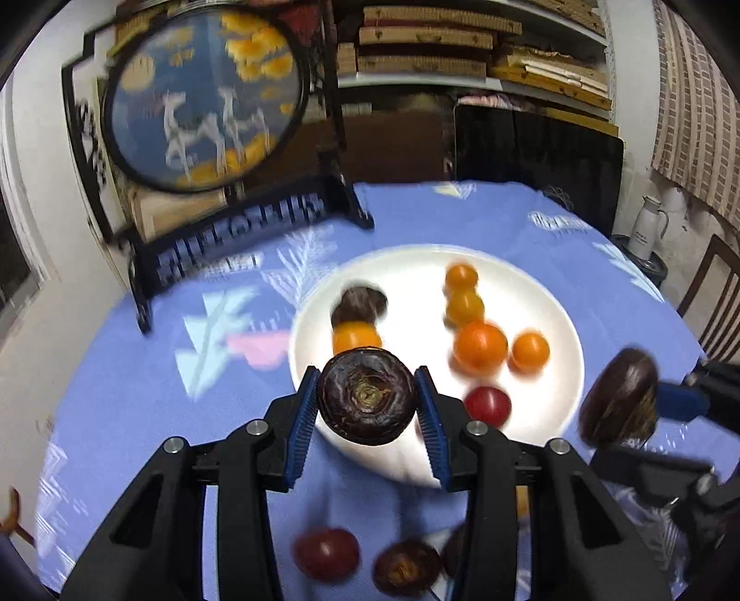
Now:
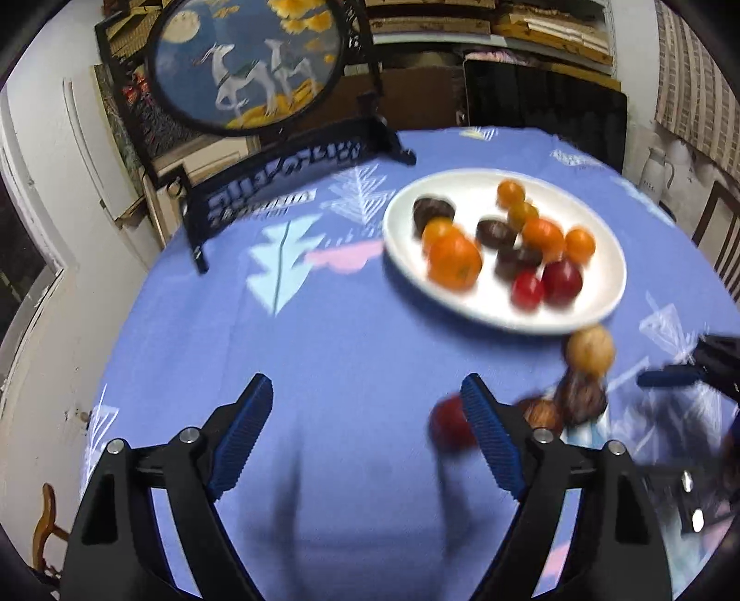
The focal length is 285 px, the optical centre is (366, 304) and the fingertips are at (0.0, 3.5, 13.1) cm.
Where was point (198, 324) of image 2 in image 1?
[133, 389]
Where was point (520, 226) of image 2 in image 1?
[461, 324]
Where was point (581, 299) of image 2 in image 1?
[516, 422]
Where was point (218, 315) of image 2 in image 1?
[149, 384]
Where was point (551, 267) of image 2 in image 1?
[475, 395]
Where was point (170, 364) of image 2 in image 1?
[107, 424]
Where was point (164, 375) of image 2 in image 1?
[101, 432]
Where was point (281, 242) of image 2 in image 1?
[212, 317]
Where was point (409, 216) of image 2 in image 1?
[328, 312]
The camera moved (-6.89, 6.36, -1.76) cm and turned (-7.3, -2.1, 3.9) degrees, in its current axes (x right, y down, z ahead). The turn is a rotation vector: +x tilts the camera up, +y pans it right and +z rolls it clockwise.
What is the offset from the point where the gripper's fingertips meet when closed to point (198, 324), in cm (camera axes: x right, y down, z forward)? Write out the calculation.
Same point in image 1: (133, 389)
Lens distortion: too large to triangulate
Depth by eye ≈ 26.8 cm
Right of the camera ≈ -18.1 cm
Down from the camera ≈ 2.2 cm
Offset = (right, down, depth) - fingertips = (-18.1, 2.2, 26.8) - (0.0, 3.5, 13.1) = (-18.1, -1.3, 13.7) cm
Would the fingertips close on that exact spot? no
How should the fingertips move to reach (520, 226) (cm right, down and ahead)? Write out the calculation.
Same point in image 1: (461, 324)
Lens distortion: too large to triangulate
Depth by eye ≈ 26.3 cm
Right of the camera ≈ 16.4 cm
Down from the camera ≈ -8.2 cm
Offset = (right, down, depth) - fingertips = (16.4, -8.2, 26.3) - (0.0, 3.5, 13.1) = (16.4, -11.7, 13.2) cm
Would the fingertips close on that exact spot? no
